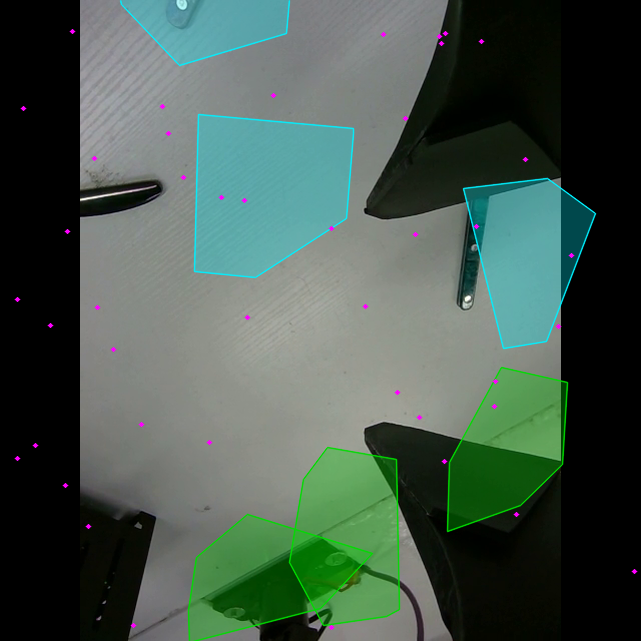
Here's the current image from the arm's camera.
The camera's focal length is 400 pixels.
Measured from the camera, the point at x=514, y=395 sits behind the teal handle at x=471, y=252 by 10.0 cm.
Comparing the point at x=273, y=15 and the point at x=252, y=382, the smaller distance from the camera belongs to the point at x=273, y=15.
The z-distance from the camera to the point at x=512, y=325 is 36.7 cm.
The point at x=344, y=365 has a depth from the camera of 36.4 cm.
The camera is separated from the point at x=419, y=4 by 23.3 cm.
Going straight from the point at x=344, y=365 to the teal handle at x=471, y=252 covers 14.6 cm.
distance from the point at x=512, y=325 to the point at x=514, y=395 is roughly 9.3 cm
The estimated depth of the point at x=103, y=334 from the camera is 31.5 cm.
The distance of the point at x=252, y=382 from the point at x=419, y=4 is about 30.0 cm.
